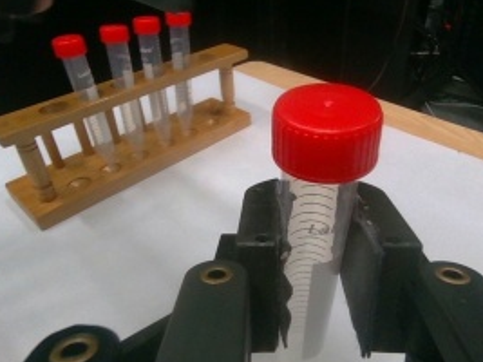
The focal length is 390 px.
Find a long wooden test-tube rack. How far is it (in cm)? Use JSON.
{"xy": [60, 187], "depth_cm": 33.6}
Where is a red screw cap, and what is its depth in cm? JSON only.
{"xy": [114, 33], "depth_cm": 30.7}
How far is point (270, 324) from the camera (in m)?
0.08
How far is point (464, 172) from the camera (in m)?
0.37
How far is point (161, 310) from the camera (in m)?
0.25
